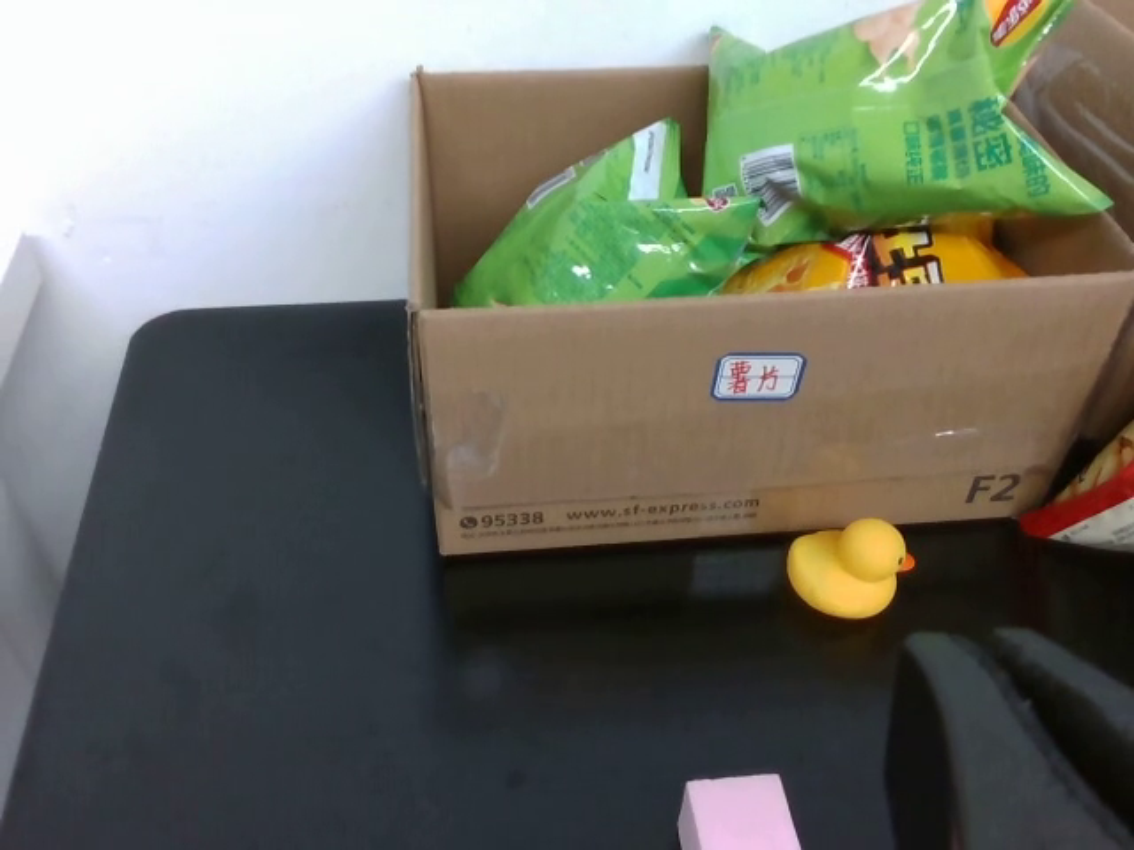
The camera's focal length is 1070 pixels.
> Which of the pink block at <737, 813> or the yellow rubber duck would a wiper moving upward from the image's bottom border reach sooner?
The pink block.
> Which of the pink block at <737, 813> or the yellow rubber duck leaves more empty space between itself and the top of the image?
The pink block.
